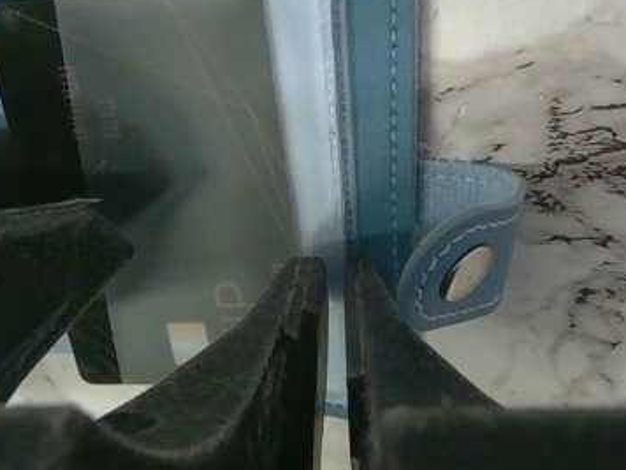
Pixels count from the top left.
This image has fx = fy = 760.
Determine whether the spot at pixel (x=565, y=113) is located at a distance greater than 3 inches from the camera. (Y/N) Y.
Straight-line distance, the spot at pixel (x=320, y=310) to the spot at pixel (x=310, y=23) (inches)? roughly 2 inches
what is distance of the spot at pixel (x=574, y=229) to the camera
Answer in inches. Maybe 5 inches.
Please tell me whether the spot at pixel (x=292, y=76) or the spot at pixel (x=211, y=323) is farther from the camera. The spot at pixel (x=211, y=323) is the more distant one.
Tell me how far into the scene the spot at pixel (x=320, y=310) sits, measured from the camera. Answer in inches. I'd say 5 inches.
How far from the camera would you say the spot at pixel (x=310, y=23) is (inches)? The depth is 5 inches.
